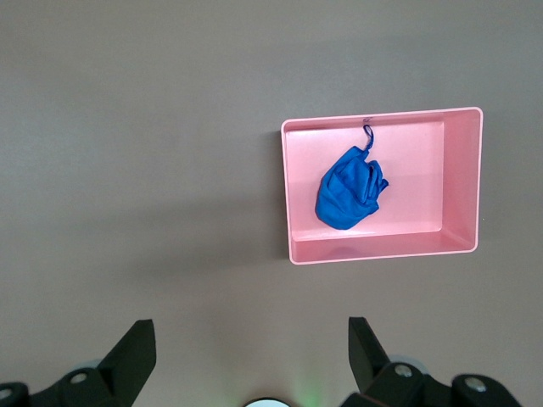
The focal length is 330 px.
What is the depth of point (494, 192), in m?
0.633
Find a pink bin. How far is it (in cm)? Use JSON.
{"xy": [427, 152], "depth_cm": 61.9}
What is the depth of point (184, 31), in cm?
58.0
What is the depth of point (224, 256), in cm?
65.8
